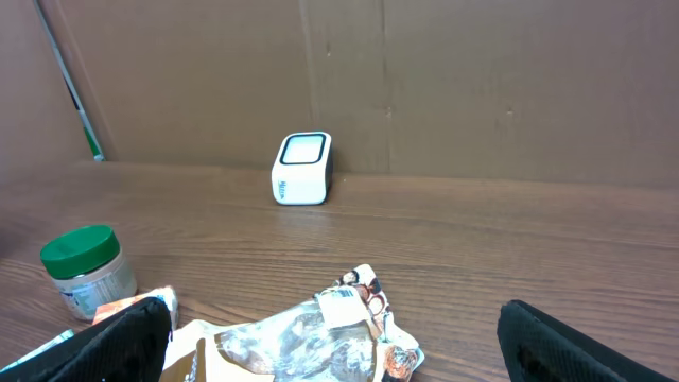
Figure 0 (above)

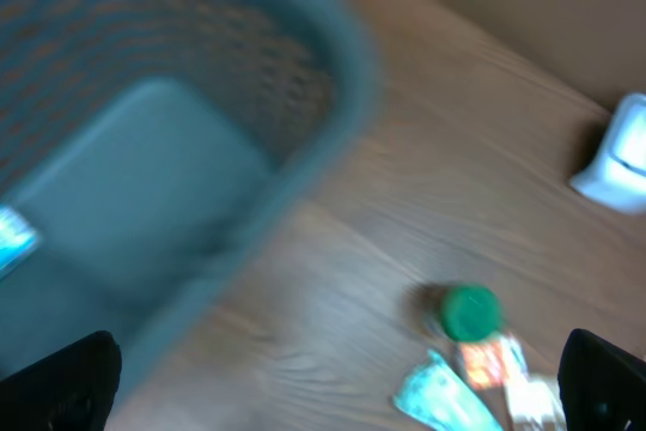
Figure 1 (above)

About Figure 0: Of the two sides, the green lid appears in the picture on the left.
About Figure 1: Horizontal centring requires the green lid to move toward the left.
